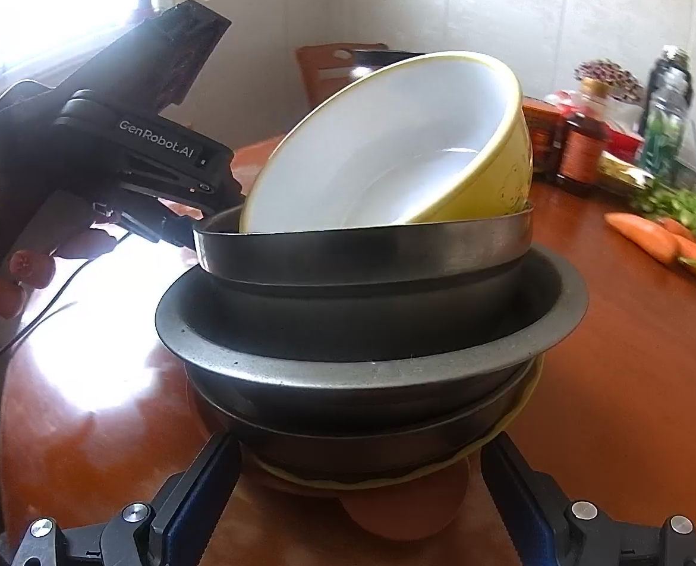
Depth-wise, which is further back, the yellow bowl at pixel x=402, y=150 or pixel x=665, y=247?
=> pixel x=665, y=247
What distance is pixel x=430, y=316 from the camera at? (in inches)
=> 3.4in
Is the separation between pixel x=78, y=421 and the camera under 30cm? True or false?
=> true
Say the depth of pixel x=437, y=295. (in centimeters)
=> 8.6cm
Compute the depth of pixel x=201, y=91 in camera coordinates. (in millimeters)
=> 1008mm
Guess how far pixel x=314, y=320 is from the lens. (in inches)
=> 3.5in
